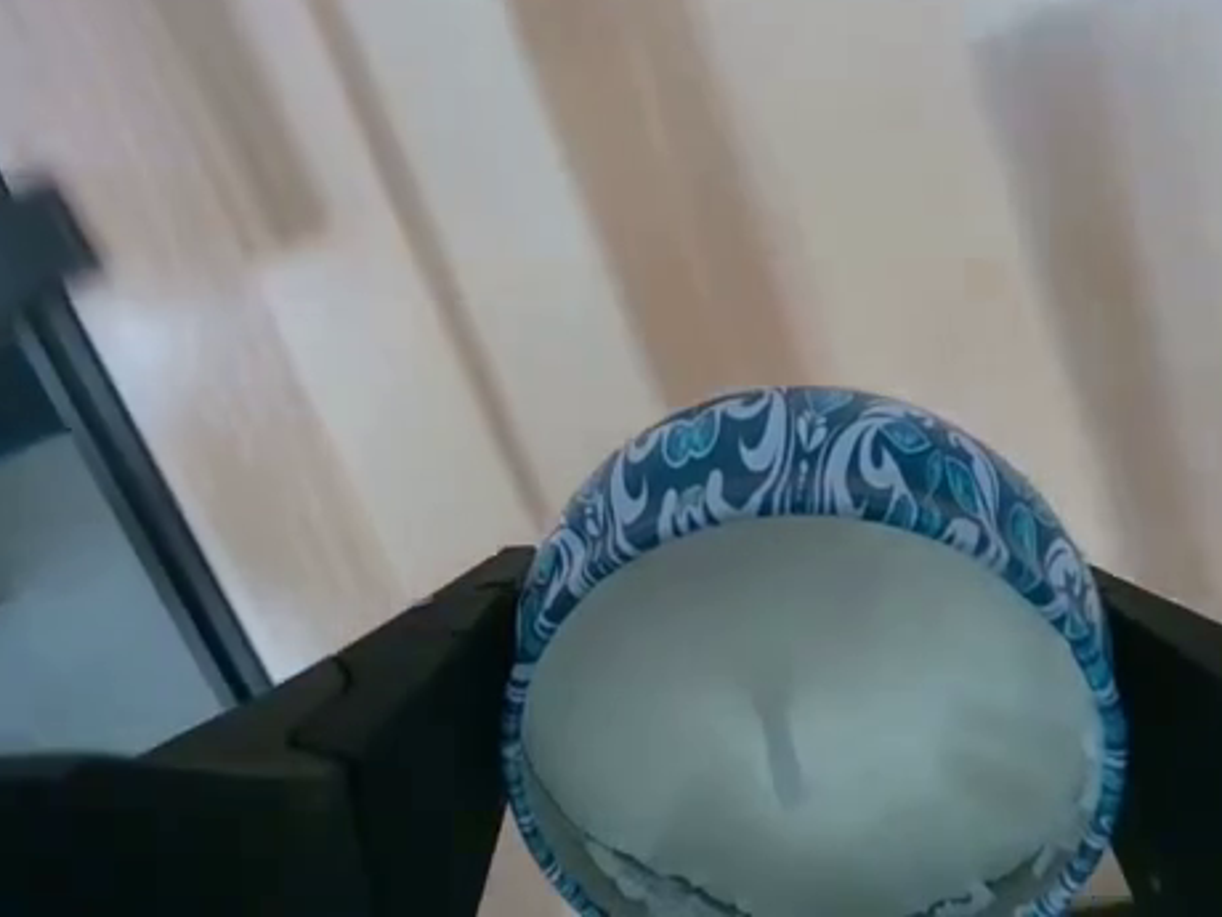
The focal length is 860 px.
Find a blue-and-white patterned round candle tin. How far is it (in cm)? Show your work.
Pixel: (806, 660)
Opposite edges: (516, 651), (1111, 651)
Size in pixels = 1111 - 516 = 595 px
True size ~ 5.7 cm
Depth = focal length * true size / size in pixels = 860 * 5.7 / 595 = 8.2 cm
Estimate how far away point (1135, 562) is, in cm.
19.8
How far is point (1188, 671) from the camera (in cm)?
7.6
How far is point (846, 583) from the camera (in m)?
0.083
